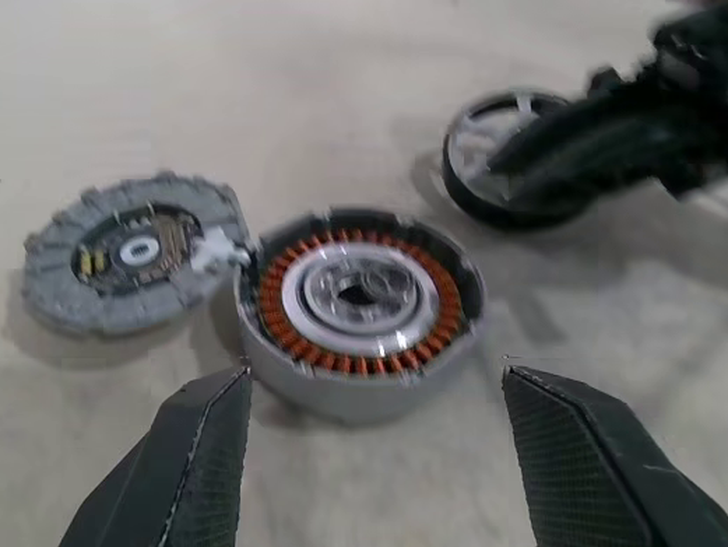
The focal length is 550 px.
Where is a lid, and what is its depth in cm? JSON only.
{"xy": [139, 251], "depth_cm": 22.4}
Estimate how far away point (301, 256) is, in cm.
22.3
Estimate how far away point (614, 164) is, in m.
0.198
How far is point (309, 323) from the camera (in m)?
0.197
